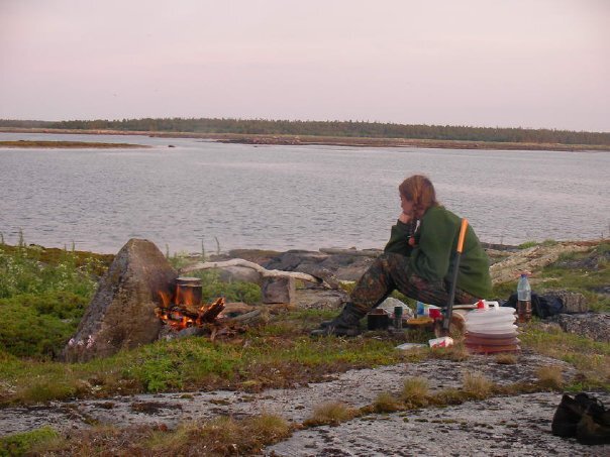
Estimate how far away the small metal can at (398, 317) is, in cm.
938.3
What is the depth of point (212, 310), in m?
9.078
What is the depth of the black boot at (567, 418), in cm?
560.5
